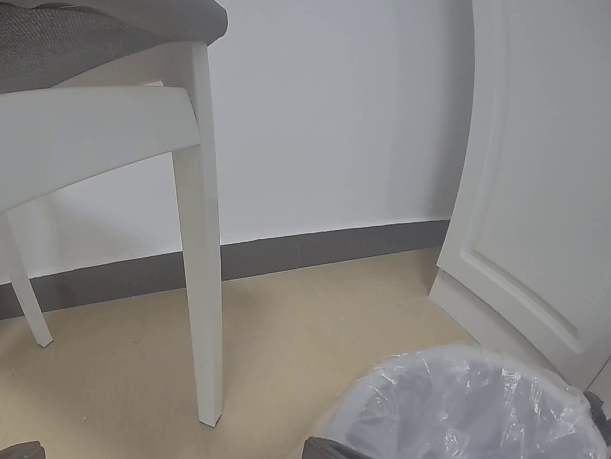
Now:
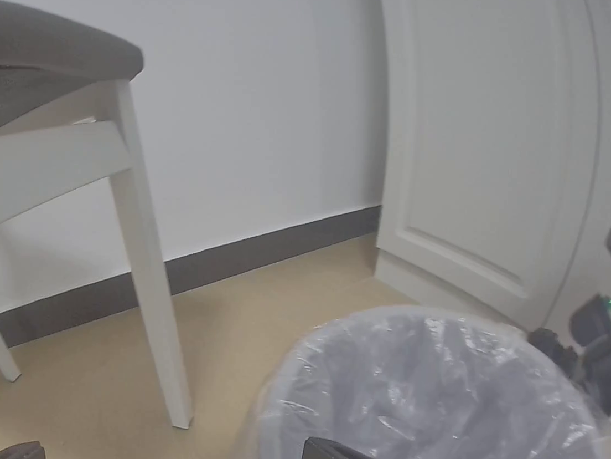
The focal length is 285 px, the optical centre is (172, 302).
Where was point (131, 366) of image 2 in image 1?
[165, 350]
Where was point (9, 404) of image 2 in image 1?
[37, 369]
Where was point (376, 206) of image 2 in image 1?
[443, 221]
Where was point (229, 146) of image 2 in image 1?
[298, 133]
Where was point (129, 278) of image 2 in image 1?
[179, 257]
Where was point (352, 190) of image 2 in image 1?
[420, 200]
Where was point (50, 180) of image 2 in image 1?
[107, 149]
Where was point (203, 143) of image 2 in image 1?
[271, 127]
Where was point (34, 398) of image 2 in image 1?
[62, 367]
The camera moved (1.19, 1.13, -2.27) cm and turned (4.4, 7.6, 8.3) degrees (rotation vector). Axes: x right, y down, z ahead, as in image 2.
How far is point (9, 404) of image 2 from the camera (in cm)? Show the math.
Same point in image 1: (37, 369)
Lens distortion: too large to triangulate
Estimated depth ≈ 47.0 cm
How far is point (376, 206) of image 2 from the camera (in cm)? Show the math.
Same point in image 1: (443, 221)
Lens distortion: too large to triangulate
Estimated depth ≈ 79.1 cm
